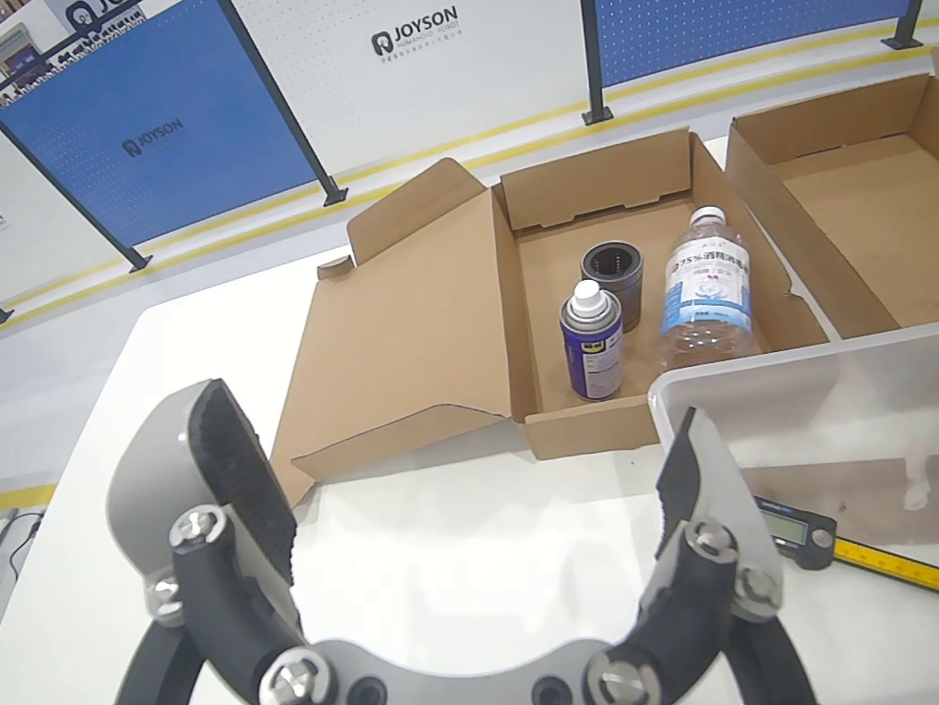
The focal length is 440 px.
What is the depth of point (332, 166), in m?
2.49
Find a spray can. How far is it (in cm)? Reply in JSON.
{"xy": [593, 321], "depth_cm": 30.8}
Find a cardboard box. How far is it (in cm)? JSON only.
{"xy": [433, 334], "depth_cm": 41.9}
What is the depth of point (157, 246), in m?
2.94
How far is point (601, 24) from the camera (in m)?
1.95
